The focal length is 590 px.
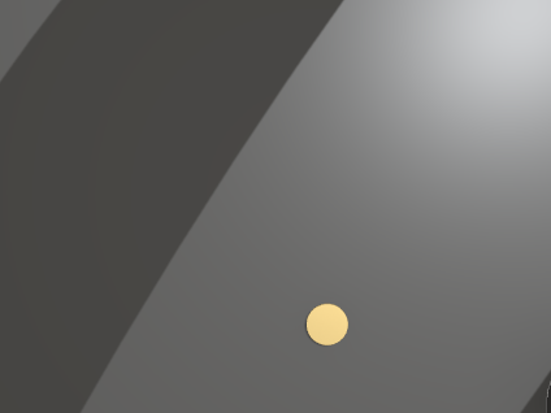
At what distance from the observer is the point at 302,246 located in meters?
0.295

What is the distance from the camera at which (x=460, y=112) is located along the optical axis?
0.288 m

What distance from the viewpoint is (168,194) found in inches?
11.78

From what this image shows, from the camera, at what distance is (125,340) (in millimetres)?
302

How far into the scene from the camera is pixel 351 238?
293 millimetres

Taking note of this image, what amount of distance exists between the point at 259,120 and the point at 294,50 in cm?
3.9

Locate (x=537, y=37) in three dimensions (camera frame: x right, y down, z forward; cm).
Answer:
(13.0, -8.4, 28.5)

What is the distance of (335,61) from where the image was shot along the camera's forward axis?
29.2 centimetres

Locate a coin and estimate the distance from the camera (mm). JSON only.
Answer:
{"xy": [326, 324], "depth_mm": 292}

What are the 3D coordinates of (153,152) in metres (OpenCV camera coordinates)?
(-0.060, -0.027, 0.299)

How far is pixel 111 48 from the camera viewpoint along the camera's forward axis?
0.300 metres

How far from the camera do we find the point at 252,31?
29.5 centimetres
